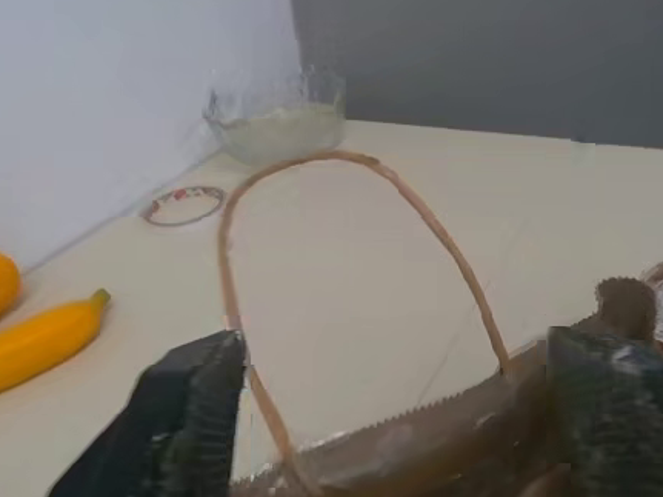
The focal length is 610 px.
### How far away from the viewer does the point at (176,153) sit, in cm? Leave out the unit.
73

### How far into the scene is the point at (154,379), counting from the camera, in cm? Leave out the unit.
8

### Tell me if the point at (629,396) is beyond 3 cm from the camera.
yes

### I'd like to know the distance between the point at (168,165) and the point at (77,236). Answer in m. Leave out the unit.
0.14

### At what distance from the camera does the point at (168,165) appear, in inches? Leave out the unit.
29

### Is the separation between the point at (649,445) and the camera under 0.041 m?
no

